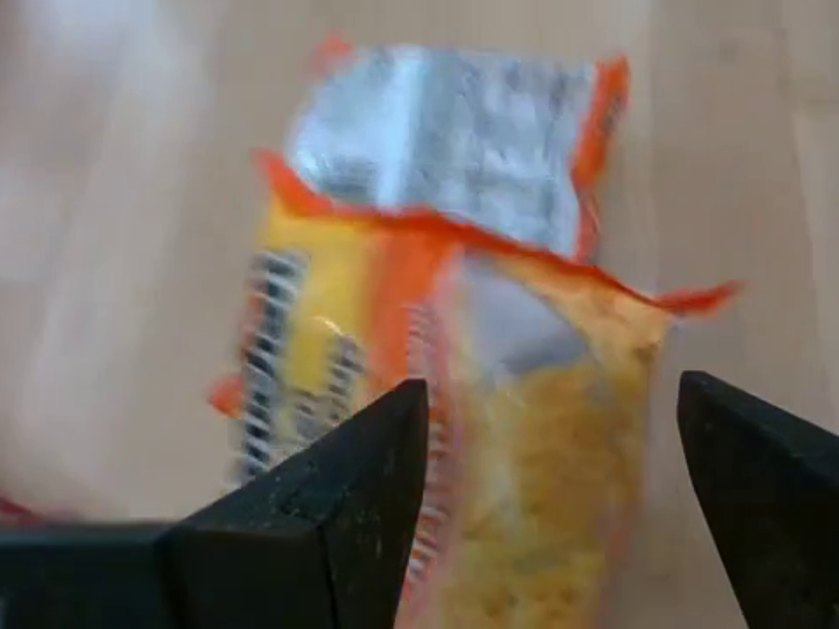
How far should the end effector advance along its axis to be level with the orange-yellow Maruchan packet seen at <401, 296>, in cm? 2.9 centimetres
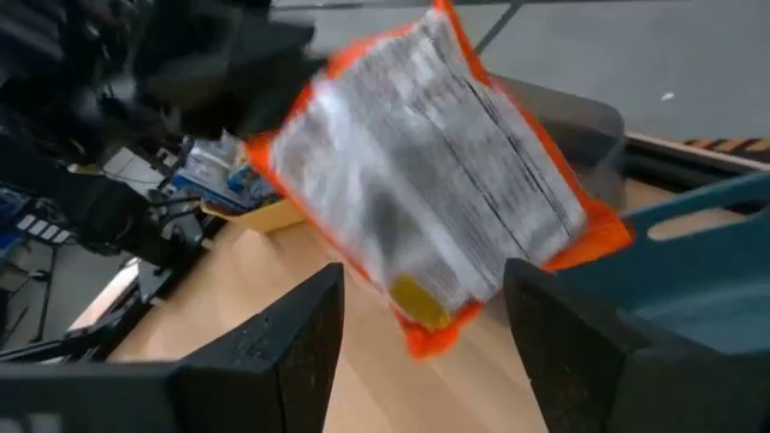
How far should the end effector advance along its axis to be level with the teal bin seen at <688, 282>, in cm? 9.5 centimetres
